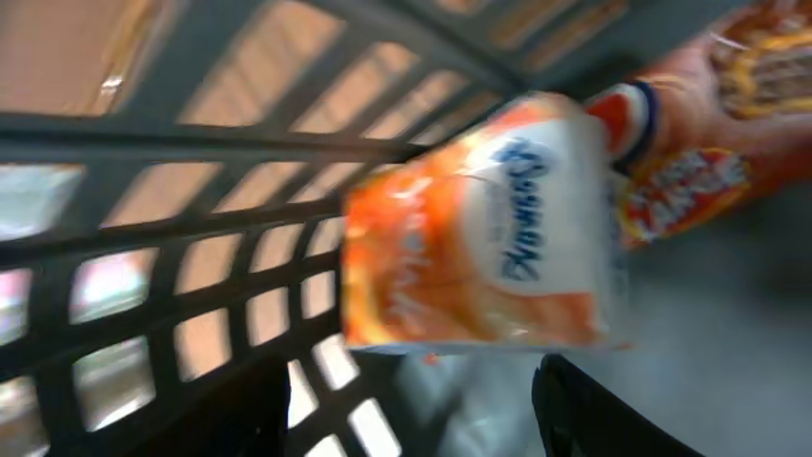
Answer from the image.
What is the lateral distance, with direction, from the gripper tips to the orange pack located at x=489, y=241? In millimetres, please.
18 millimetres right
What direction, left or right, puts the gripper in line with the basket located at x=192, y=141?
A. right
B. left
B.
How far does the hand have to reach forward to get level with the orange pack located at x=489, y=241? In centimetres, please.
0.7 centimetres
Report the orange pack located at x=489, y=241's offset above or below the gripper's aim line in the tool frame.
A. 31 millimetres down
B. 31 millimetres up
B.
